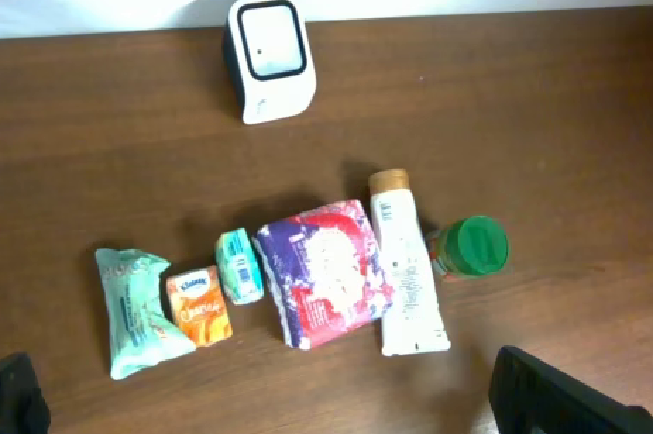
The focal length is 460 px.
The white barcode scanner at pixel (264, 34) is how far from the orange box at pixel (192, 288)? Answer in a sentence.
Answer:
The real-world distance between the orange box at pixel (192, 288) and the white barcode scanner at pixel (264, 34) is approximately 11.4 inches.
Sanity check: how long is the orange box really? Answer in a sentence.
Answer:
The length of the orange box is about 3.0 inches.
How wide is the orange box from the gripper's point of view? Answer in a sentence.
Answer:
From the image, the width of the orange box is estimated at 2.1 inches.
distance from camera to the orange box? Answer in a sentence.
Answer:
In camera coordinates, the orange box has a depth of 18.7 inches.
